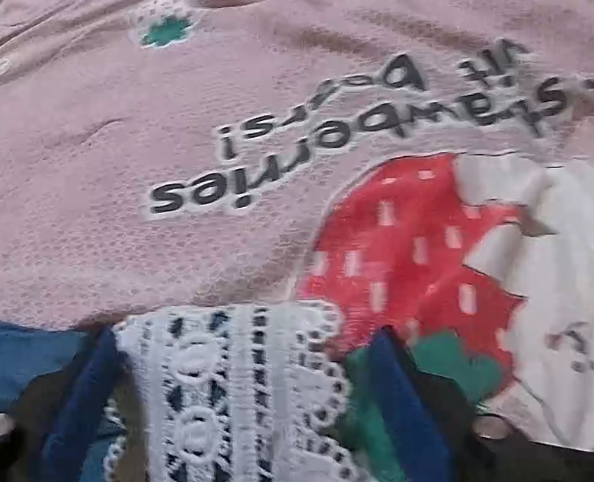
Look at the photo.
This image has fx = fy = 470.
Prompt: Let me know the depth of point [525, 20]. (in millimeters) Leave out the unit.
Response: 211

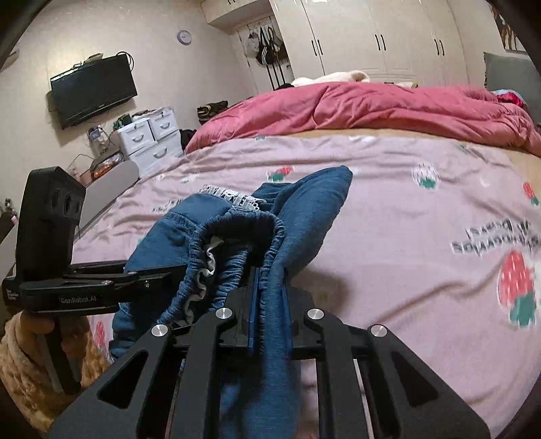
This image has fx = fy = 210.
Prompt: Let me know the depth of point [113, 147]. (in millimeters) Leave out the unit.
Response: 1156

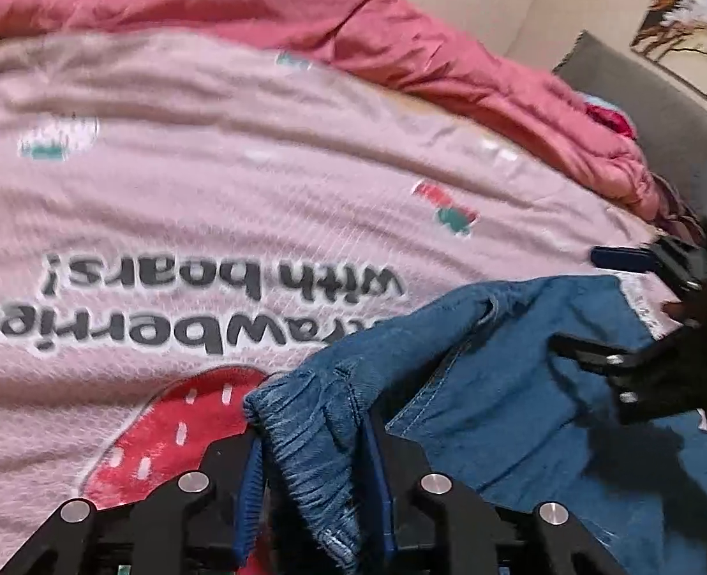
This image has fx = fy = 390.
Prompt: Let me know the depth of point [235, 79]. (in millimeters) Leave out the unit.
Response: 308

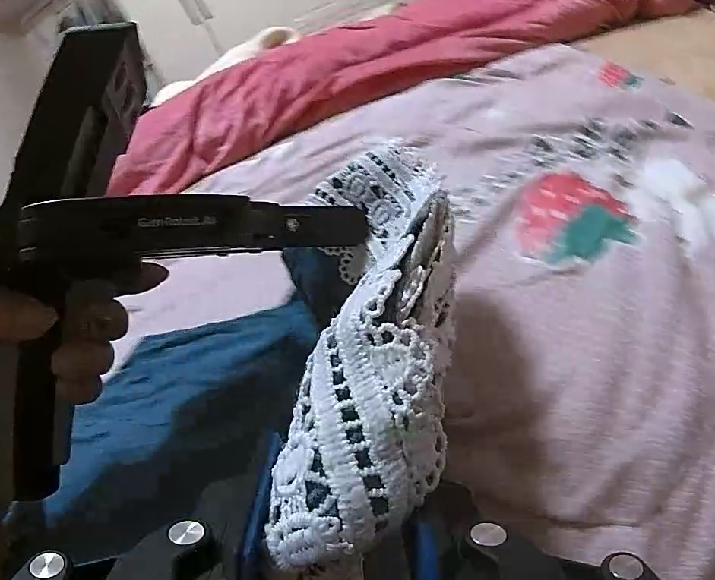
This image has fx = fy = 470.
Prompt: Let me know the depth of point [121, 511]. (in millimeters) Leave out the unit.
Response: 202

